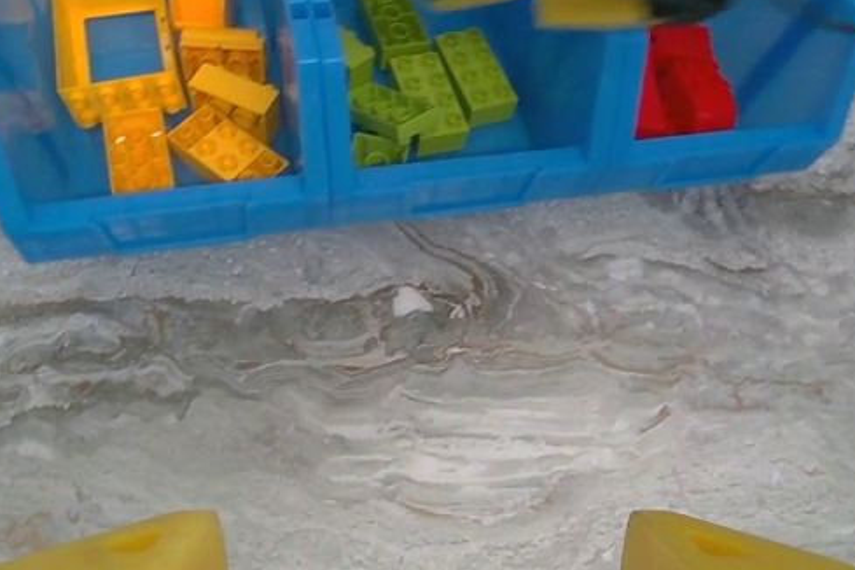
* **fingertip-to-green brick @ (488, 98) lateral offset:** 4.1 centimeters to the right.
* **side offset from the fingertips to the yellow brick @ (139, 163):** 15.5 centimeters to the left.
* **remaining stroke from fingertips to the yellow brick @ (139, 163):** 29.7 centimeters.
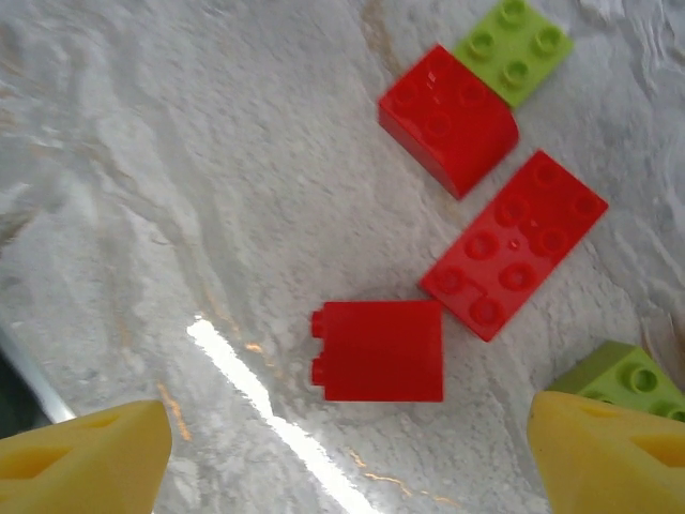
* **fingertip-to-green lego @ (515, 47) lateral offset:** 6.1 centimeters to the right.
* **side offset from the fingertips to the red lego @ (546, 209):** 6.9 centimeters to the right.
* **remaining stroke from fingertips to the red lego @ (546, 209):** 6.7 centimeters.
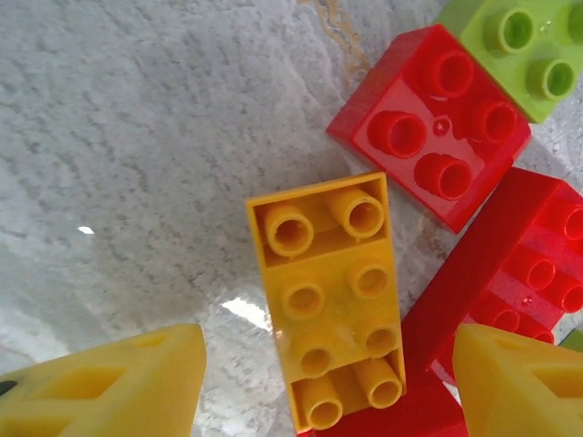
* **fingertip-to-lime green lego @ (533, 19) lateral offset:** 4.3 centimeters to the right.
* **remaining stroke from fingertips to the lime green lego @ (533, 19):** 2.2 centimeters.
